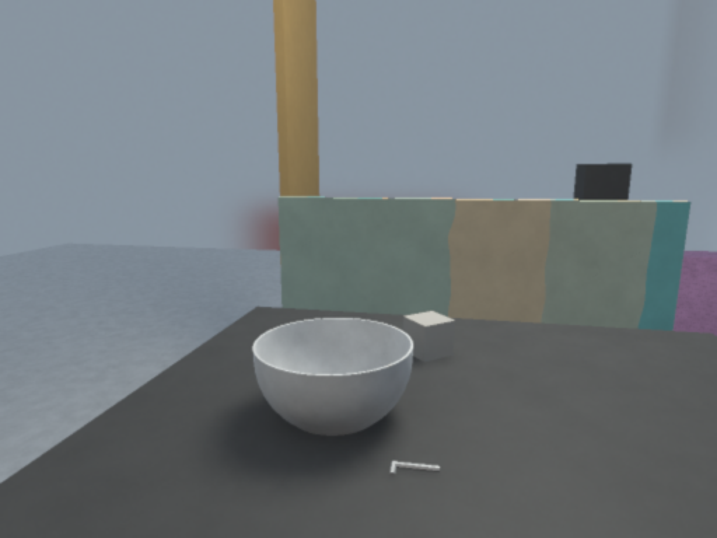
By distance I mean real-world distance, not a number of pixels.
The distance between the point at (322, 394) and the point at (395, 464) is 8.6 centimetres.
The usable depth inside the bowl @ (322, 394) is 7.2 centimetres.
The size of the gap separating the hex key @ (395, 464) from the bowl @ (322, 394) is 4.4 centimetres.
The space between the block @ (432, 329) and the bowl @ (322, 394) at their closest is 9.2 centimetres.
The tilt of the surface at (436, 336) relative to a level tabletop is 90 degrees.
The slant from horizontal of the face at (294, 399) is 79 degrees.
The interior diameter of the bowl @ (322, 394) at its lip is 15.8 centimetres.
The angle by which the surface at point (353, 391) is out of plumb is 5 degrees.
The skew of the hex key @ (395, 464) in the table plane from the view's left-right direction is 10 degrees.
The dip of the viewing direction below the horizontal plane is 12 degrees.
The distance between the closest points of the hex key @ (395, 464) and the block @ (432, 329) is 23.1 centimetres.
